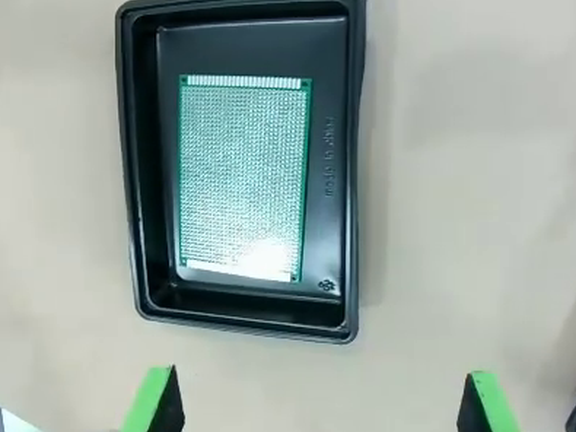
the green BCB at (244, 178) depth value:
30.4 centimeters
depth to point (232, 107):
29.5 centimeters
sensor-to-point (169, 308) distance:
31.2 centimeters
